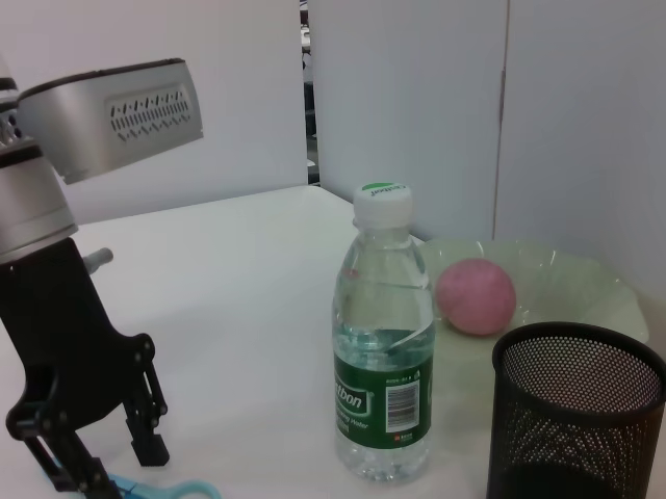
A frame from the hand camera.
Seen from the camera, of the spot at pixel (366, 72) and the spot at pixel (460, 474) the further one is the spot at pixel (366, 72).
The camera sees the spot at pixel (241, 127) at a depth of 35.3 in.
Of the spot at pixel (296, 150) and the spot at pixel (248, 440), the lower depth value goes to the spot at pixel (248, 440).
